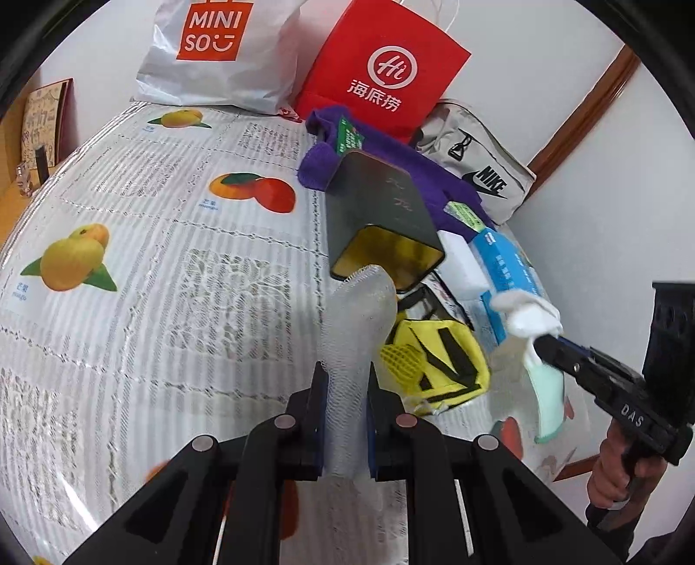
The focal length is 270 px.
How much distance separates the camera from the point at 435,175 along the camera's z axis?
0.46 metres

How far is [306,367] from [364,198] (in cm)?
12.3

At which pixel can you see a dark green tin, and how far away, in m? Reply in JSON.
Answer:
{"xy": [382, 217], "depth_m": 0.177}

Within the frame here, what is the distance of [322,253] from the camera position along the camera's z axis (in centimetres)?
22.2

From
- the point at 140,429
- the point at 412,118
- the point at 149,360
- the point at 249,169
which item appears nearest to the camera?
the point at 140,429

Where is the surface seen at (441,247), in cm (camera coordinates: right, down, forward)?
(7.6, -4.2, 19.5)

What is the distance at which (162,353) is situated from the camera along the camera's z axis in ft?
0.40

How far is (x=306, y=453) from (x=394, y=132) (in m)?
0.52

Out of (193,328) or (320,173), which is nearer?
(193,328)

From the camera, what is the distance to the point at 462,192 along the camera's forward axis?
472mm

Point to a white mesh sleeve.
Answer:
(361,313)

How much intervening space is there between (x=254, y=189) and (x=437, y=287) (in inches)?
8.32

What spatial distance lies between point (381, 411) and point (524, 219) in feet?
2.98

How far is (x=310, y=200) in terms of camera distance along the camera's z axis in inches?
9.99

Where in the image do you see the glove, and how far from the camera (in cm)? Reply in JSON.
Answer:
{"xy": [528, 315], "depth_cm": 15.6}

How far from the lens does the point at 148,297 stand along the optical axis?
0.432ft

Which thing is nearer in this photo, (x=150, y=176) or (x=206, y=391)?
(x=206, y=391)

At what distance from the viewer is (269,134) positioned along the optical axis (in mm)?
300

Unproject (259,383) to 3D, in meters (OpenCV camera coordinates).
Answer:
(-0.047, 0.046, 0.141)

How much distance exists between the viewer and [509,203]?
0.53 meters
